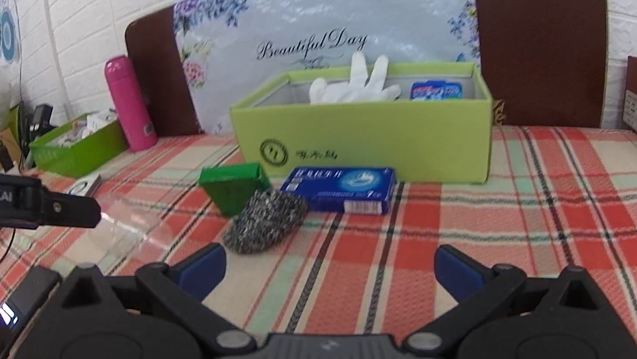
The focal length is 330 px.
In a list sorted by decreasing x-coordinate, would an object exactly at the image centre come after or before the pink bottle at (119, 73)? before
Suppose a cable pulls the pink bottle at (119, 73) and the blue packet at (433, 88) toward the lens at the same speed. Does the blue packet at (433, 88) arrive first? yes
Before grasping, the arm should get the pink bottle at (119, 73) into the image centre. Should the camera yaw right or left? left
